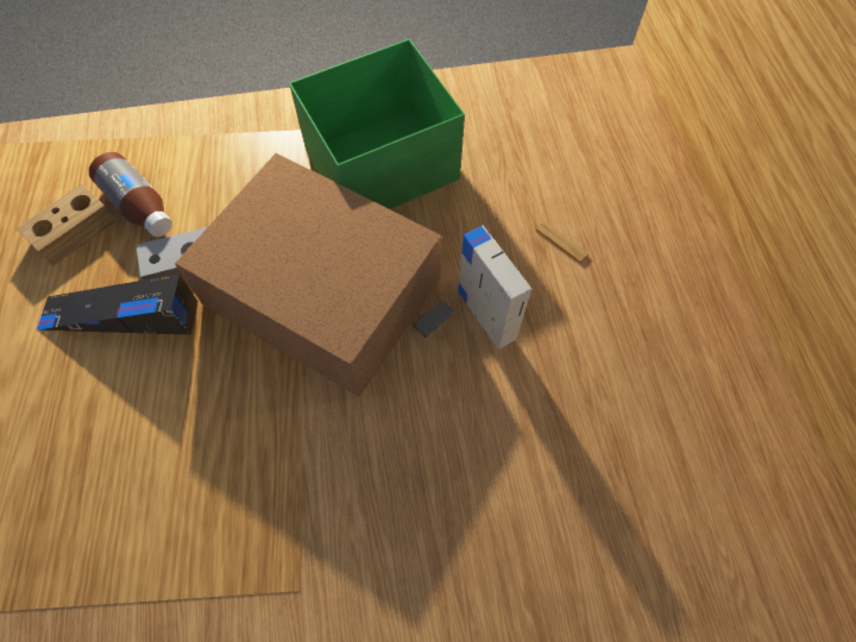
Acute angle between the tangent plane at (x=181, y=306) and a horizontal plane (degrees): 90
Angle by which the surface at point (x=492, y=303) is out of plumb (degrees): 0
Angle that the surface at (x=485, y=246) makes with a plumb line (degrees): 90
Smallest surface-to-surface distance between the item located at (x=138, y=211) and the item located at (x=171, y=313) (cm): 7.9
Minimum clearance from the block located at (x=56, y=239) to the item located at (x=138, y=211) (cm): 0.9
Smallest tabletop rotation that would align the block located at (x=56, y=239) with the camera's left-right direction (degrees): 47
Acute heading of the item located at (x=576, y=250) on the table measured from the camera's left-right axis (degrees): 44
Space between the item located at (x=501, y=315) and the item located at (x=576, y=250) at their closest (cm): 11.4
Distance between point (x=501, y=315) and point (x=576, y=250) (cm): 18.3
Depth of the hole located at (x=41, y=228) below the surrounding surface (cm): 1.5
